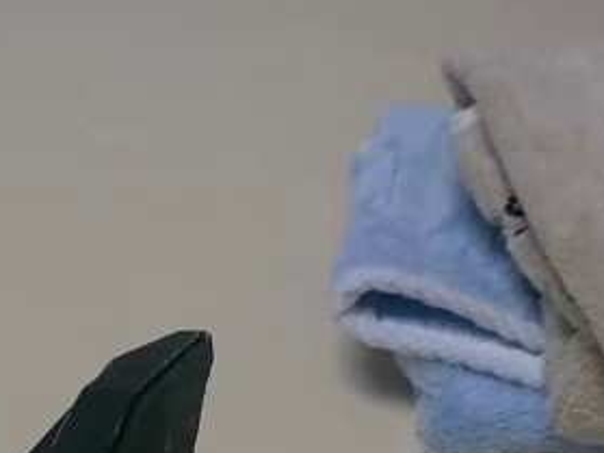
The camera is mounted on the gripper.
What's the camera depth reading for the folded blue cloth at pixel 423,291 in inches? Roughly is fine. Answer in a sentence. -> The picture puts the folded blue cloth at pixel 423,291 at a depth of 8 inches.
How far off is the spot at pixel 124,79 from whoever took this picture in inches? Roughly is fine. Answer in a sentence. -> The range from the camera to the spot at pixel 124,79 is 16 inches.
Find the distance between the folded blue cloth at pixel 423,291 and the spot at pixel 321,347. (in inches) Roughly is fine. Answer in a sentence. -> The straight-line distance between the folded blue cloth at pixel 423,291 and the spot at pixel 321,347 is 2 inches.
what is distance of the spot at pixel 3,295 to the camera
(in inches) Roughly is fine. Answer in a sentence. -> The spot at pixel 3,295 is at a depth of 10 inches.
